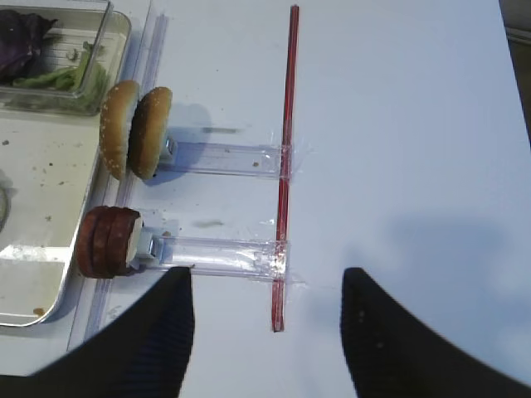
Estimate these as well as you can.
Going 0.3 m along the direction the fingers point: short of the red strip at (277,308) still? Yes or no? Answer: No.
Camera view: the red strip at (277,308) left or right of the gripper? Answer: Right.
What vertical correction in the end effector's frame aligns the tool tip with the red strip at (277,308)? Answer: Down by 0.173 m.
